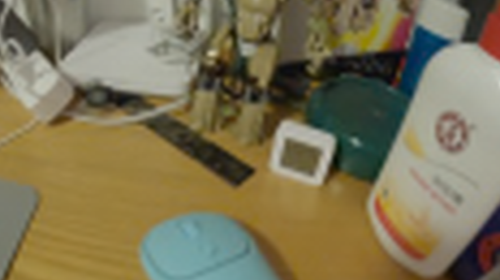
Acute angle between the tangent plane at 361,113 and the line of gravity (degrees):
89
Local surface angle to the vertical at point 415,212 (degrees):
1
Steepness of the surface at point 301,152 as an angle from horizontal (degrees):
84
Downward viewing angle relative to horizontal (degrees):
38
